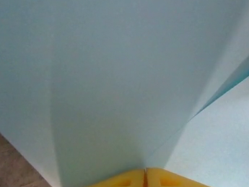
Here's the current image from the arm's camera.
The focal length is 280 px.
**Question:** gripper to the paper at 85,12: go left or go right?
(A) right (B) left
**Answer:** B

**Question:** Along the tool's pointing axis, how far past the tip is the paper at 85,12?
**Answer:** 0.7 cm

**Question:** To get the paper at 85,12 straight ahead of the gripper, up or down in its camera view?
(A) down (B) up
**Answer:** B

